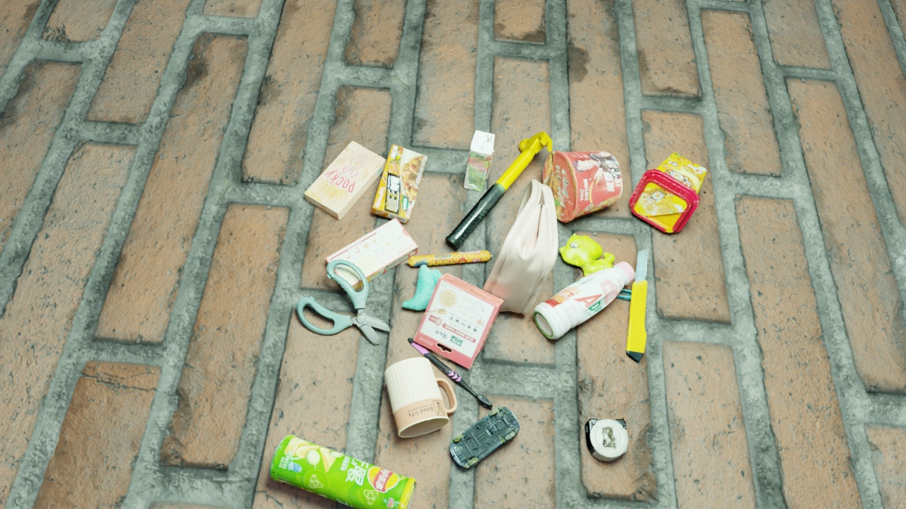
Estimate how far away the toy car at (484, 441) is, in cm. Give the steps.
Opposite edges: (452, 458), (514, 415)
Physical size ~ 12.2 cm
Size in the image = sqrt((514 - 452)**2 + (458 - 415)**2) = 75 px
Focal length ~ 650 px
Distance = focal length * physical size / size in the image = 650 * 12.2 / 75 = 105.7 cm
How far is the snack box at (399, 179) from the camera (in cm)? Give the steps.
Opposite edges: (410, 150), (389, 218)
Physical size ~ 14.1 cm
Size in the image = sqrt((410 - 389)**2 + (218 - 150)**2) = 71 px
Distance = focal length * physical size / size in the image = 650 * 14.1 / 71 = 129.1 cm
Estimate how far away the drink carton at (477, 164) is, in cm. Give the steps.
Opposite edges: (485, 131), (473, 190)
Physical size ~ 11.7 cm
Size in the image = sqrt((485 - 473)**2 + (190 - 131)**2) = 60 px
Distance = focal length * physical size / size in the image = 650 * 11.7 / 60 = 126.7 cm
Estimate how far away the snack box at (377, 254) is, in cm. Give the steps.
Opposite edges: (338, 275), (408, 233)
Physical size ~ 15.1 cm
Size in the image = sqrt((408 - 338)**2 + (275 - 233)**2) = 82 px
Distance = focal length * physical size / size in the image = 650 * 15.1 / 82 = 119.7 cm
